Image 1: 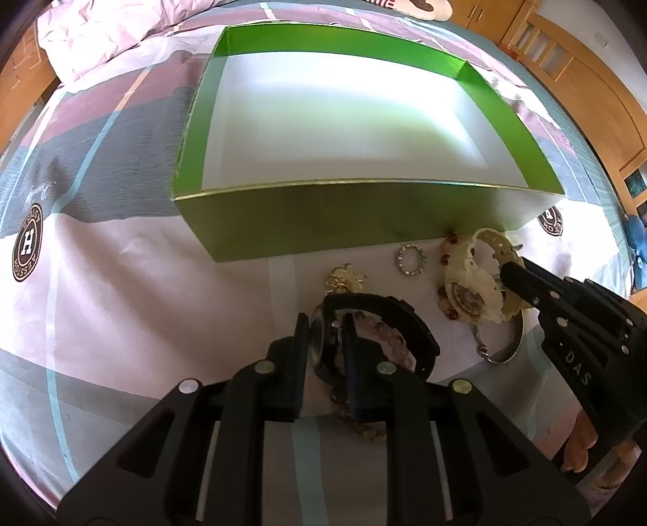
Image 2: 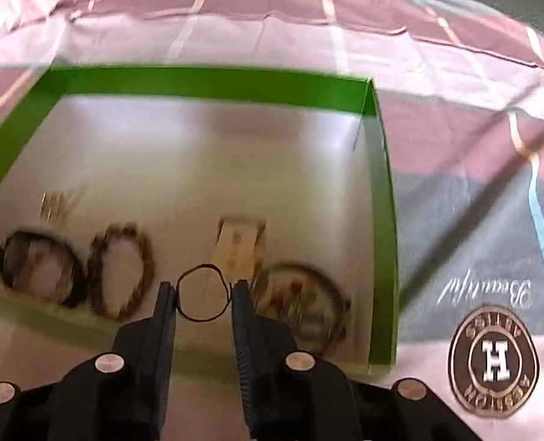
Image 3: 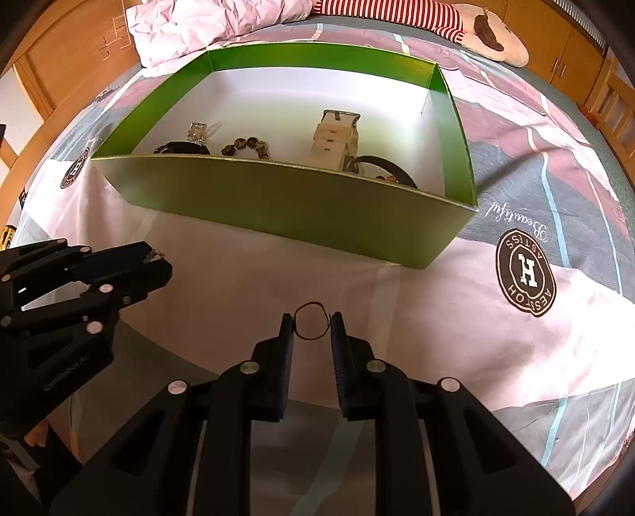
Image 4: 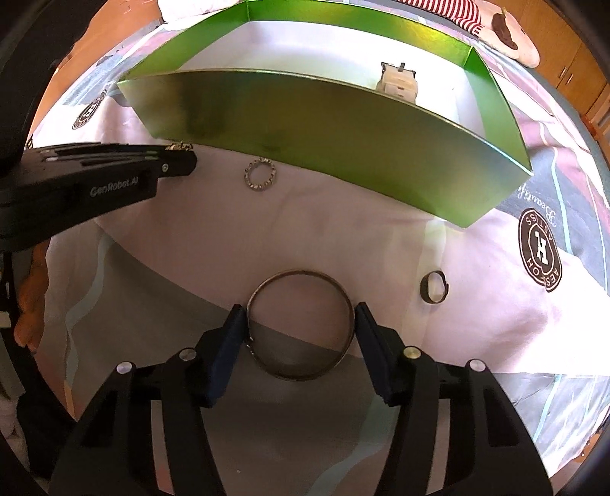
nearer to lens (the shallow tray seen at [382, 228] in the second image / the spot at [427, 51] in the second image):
shallow tray seen at [382, 228] in the second image
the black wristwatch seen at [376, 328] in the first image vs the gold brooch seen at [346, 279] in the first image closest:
black wristwatch
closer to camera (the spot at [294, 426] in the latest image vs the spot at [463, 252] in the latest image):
spot at [294, 426] in the latest image
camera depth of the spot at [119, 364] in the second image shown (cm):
7.3
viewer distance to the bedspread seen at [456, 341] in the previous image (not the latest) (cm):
13.6
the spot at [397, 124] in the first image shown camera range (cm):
21.8
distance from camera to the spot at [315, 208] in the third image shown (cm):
12.8
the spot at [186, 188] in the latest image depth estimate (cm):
15.0
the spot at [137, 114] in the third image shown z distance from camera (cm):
15.9
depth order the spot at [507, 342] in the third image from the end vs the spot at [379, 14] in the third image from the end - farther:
spot at [379, 14] in the third image from the end
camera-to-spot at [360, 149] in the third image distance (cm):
20.6
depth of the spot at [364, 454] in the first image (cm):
11.5
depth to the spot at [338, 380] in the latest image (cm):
11.2
